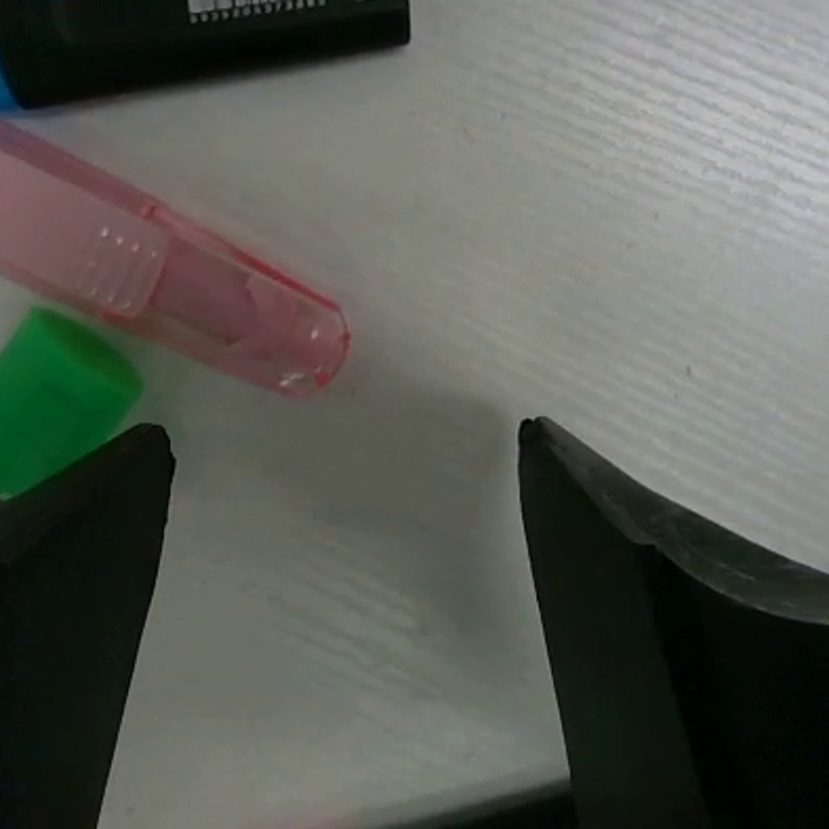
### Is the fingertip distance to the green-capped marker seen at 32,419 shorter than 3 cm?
No.

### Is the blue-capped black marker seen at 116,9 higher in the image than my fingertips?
Yes.

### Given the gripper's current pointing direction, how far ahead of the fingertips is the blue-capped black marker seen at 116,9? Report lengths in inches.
Around 2.1 in.

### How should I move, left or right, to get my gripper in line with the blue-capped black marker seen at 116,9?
Left.

